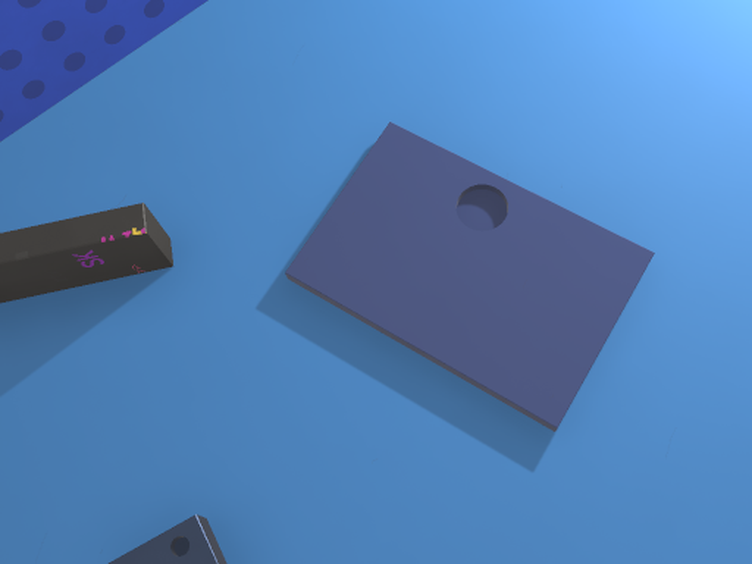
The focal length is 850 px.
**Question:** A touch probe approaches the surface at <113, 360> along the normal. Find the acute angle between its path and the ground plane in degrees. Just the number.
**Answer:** 90

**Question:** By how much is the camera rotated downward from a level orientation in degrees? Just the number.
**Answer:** 68

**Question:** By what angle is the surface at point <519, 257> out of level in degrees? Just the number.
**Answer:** 0

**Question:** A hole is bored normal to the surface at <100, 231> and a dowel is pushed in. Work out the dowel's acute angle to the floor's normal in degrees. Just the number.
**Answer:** 0

